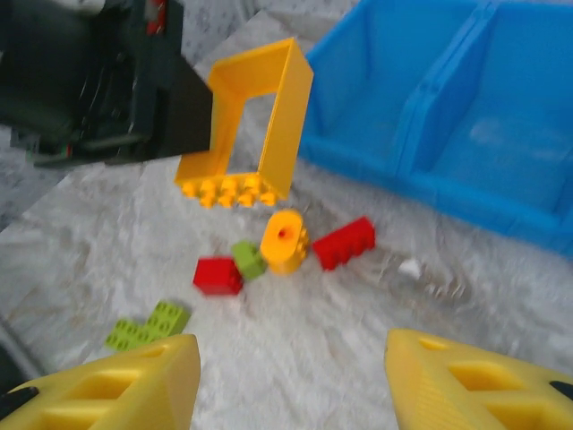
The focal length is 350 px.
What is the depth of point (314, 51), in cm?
40.3
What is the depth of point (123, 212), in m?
0.479
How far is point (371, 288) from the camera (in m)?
0.342
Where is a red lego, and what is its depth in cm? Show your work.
Location: (345, 244)
Opposite edges: (319, 258), (374, 228)
Size in pixels = √((374 - 319)² + (258 - 228)²) = 63 px
Physical size ≈ 6.2 cm
Depth = focal length · physical size / size in pixels = 350 · 6.2 / 63 = 34.4 cm
